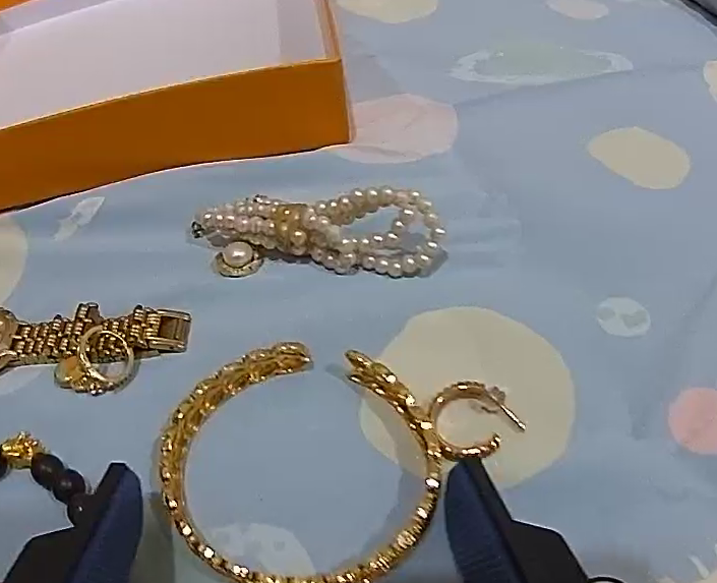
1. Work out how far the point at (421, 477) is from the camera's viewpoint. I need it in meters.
Around 0.125 meters.
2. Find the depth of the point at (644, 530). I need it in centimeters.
It's 11.2 centimeters away.
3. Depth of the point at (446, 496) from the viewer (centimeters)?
Depth: 11.6 centimeters.
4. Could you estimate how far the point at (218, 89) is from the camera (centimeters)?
Roughly 18.0 centimeters from the viewpoint.
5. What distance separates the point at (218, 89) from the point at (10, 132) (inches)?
~2.7 inches
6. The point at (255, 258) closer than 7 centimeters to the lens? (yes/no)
no
